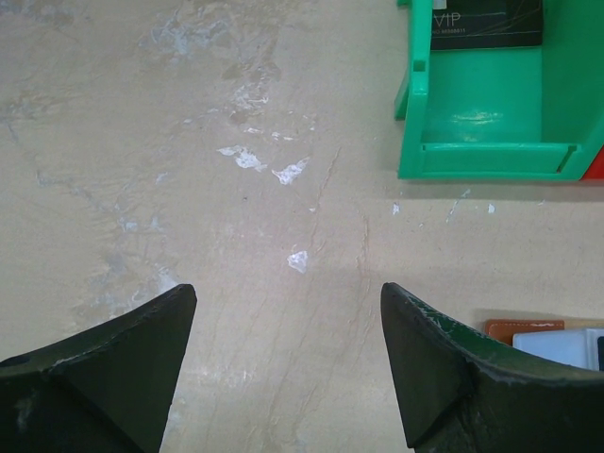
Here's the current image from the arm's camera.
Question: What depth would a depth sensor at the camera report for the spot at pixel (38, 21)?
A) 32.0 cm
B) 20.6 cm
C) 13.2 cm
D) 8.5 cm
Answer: A

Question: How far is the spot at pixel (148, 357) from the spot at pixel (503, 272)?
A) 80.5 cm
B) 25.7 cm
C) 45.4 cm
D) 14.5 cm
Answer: B

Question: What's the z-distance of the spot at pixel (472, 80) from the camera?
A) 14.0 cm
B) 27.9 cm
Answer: B

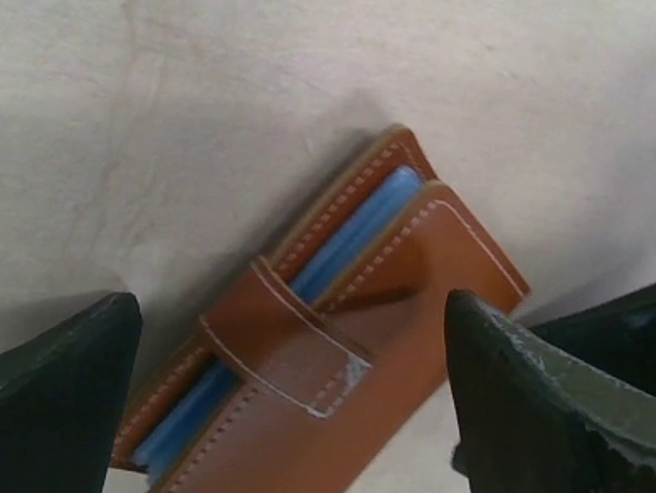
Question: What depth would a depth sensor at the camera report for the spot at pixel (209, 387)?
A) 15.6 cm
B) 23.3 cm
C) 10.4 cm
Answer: A

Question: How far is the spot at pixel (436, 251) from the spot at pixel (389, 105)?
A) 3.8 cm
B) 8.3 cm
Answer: A

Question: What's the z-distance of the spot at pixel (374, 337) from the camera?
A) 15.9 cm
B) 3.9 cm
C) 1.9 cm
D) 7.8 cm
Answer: A

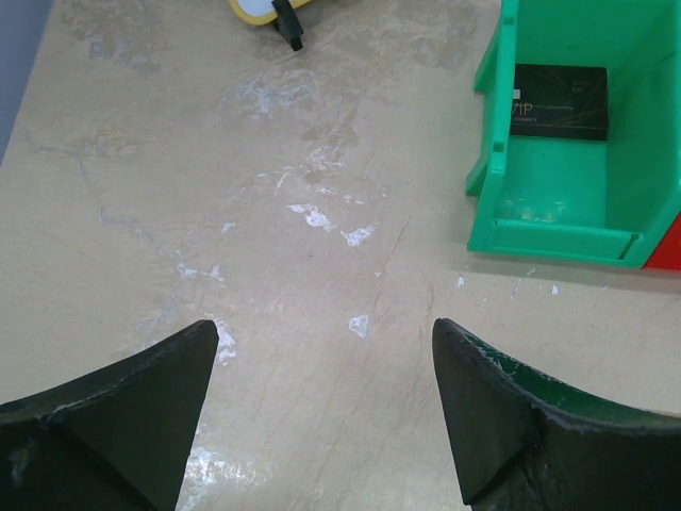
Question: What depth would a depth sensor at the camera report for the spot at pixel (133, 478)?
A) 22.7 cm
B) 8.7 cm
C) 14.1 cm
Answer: B

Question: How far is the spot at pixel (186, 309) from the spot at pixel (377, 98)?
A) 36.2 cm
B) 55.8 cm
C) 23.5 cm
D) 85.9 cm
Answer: C

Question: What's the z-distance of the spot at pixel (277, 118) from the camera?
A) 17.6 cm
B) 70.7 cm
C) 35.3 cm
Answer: C

